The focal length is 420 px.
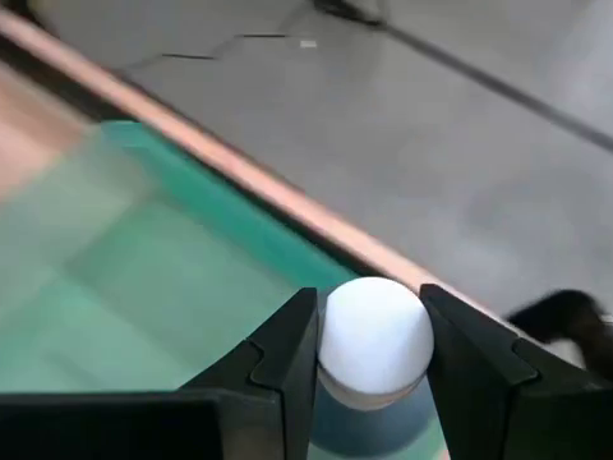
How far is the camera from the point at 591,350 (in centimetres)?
23.4

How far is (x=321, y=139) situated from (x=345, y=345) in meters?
1.367

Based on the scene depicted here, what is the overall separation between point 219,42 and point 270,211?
1525mm

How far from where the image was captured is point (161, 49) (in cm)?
158.2

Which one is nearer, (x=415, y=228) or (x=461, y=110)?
(x=415, y=228)

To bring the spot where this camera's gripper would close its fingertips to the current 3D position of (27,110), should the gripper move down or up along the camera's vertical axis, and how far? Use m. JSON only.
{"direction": "up", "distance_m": 0.113}

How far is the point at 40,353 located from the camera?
25.9 centimetres

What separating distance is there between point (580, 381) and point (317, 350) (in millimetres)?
51

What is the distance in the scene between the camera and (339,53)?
1610 millimetres

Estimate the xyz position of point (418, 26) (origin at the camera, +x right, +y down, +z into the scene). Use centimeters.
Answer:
(47.2, -85.8, 170.9)

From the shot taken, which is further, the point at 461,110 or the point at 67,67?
the point at 461,110

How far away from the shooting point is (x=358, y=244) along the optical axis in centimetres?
29.2

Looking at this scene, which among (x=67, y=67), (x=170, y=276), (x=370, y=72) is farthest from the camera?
(x=370, y=72)

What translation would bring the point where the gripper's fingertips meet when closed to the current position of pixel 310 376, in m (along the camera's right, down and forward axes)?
(-0.017, 0.011, -0.023)

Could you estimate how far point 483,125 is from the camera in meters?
1.473

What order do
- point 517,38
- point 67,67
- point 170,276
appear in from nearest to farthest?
point 170,276
point 67,67
point 517,38

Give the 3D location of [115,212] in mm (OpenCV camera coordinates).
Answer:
(-133, -12, 299)

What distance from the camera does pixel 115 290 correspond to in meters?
0.277

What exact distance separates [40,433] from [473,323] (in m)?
0.069

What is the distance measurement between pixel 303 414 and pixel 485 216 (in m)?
1.353

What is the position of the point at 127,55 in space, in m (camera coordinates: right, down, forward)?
(-0.657, -0.641, 1.559)

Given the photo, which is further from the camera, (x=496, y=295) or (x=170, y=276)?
(x=496, y=295)

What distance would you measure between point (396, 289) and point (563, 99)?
185.3cm

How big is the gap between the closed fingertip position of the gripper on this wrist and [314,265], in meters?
0.160

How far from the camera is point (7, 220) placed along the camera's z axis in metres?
0.297

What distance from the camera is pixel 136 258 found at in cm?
28.7

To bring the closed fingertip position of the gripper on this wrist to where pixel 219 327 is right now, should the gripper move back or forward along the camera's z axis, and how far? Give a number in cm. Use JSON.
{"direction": "forward", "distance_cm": 16.0}
